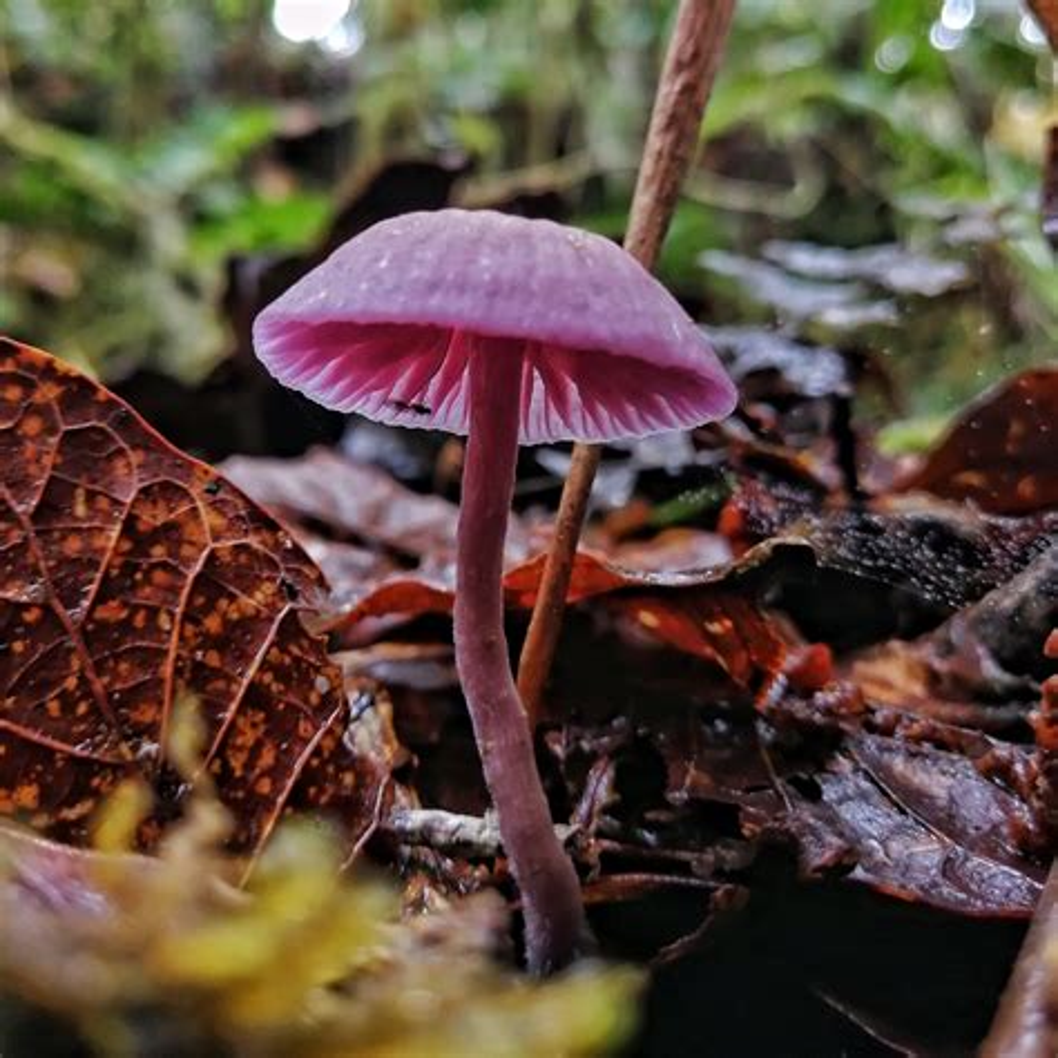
Q: Would you say the purple mushroom is wider than 7 centimeters? Answer yes or no.
A: No
Q: Set the gripper width for the twig at (454,831): how wide is it? I need it in cm.
A: 0.3 centimeters
Q: From the camera, how far is the mushroom stem at (496,666)? I need it in cm.
A: 12.6 centimeters
Q: The mushroom stem at (496,666) — how long is it? I need it in cm.
A: 4.6 centimeters
Q: Please work out how wide the mushroom stem at (496,666) is. I need it in cm.
A: 0.4 centimeters
Q: The purple mushroom length? I need it in cm.
A: 5.3 centimeters
